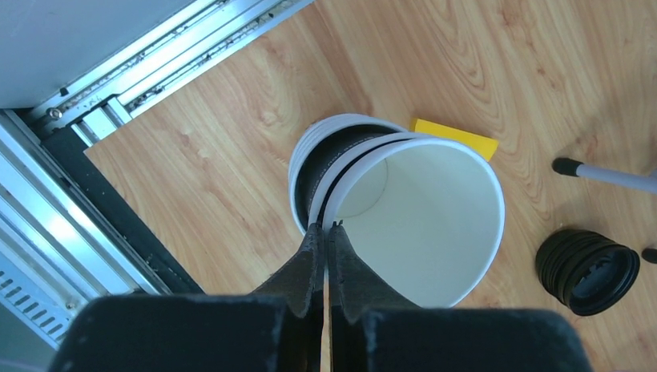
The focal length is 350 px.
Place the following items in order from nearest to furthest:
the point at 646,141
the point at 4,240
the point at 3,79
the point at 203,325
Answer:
the point at 203,325 < the point at 3,79 < the point at 4,240 < the point at 646,141

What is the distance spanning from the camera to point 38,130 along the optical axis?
346 mm

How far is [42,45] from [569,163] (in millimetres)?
504

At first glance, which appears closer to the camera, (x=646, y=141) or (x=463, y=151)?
(x=463, y=151)

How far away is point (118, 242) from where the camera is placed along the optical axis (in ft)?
1.194

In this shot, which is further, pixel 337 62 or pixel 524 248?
pixel 524 248

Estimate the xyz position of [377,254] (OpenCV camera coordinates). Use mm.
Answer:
(28, 39, 194)

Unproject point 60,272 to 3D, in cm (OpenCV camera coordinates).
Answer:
(-27.6, 9.0, 35.3)

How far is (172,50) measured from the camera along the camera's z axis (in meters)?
0.349

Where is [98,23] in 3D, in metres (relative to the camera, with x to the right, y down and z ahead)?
(-0.186, -0.131, 0.279)

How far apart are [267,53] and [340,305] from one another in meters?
0.307

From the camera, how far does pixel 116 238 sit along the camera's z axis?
365mm

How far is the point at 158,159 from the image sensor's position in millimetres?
341

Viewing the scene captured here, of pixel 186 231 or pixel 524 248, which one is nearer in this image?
pixel 186 231

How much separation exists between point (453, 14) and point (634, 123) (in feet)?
0.846

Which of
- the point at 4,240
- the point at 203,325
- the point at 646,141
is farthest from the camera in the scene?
the point at 646,141

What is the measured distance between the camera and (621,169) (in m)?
0.411

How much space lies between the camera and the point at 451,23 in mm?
343

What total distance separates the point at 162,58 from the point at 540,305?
539mm

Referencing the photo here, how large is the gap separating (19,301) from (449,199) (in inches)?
17.17

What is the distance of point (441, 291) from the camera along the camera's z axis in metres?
0.173

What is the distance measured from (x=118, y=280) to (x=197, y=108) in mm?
203

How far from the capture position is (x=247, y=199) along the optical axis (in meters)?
0.362
